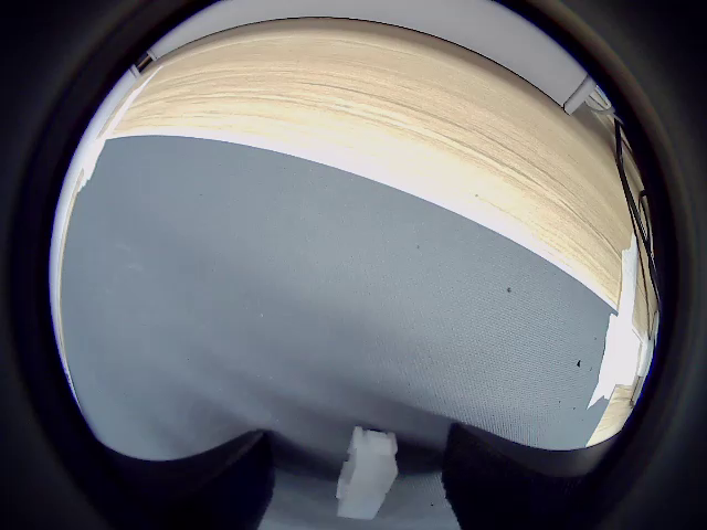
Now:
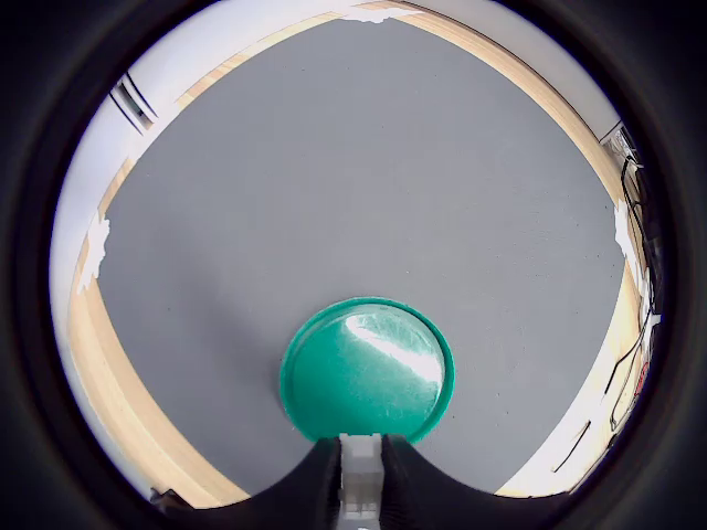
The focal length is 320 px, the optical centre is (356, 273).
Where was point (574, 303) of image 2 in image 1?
out of view
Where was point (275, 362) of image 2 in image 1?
out of view
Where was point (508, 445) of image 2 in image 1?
out of view
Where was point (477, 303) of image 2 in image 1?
out of view
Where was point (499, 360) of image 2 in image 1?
out of view
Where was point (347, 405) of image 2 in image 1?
out of view
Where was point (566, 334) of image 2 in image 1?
out of view
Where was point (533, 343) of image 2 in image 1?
out of view
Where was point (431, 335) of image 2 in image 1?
out of view
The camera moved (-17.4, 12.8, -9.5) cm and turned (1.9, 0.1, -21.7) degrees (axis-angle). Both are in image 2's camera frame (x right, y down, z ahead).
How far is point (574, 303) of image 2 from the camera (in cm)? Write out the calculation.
Same point in image 1: out of view, so can't triangulate
Depth by eye: about 15.7 cm
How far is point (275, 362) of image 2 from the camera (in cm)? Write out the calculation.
Same point in image 1: out of view, so can't triangulate
Depth by eye: about 14.9 cm
